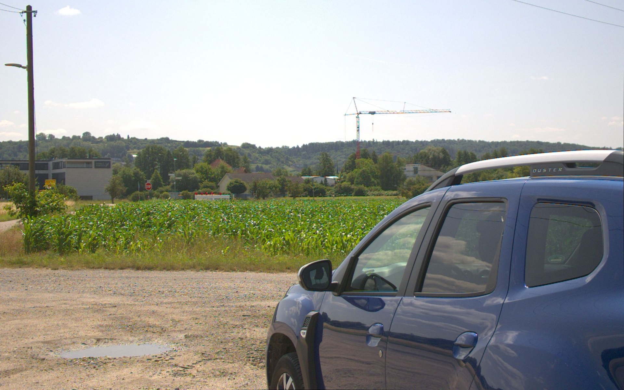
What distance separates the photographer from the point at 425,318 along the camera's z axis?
15.2ft

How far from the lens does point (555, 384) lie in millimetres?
3476

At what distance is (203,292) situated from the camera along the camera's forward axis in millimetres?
16838

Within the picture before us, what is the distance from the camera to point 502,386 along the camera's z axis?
12.4 feet

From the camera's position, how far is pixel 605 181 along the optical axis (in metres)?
3.85

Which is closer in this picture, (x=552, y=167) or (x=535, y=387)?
(x=535, y=387)

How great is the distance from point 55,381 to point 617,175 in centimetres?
649

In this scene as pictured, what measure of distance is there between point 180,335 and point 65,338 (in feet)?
4.03

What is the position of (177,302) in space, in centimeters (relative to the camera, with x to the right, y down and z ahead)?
(-183, 153, 1541)

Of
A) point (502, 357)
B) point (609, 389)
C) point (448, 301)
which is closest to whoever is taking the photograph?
point (609, 389)

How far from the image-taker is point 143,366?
9916 mm

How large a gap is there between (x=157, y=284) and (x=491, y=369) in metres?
14.5

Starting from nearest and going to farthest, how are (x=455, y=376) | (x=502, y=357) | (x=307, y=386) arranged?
1. (x=502, y=357)
2. (x=455, y=376)
3. (x=307, y=386)

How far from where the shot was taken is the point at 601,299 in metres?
3.49

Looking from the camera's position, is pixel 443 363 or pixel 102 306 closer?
pixel 443 363

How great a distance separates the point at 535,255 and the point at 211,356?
22.2 ft

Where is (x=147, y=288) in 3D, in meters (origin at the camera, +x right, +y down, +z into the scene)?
(-2.52, 1.51, 17.30)

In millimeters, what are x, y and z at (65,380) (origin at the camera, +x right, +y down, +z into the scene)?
(-2030, 1564, 9258)

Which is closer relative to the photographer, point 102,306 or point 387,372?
point 387,372

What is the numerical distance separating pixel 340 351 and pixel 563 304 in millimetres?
2038

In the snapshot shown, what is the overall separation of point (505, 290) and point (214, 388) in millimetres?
5253

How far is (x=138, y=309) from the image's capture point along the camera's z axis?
47.3 feet

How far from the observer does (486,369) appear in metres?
3.98
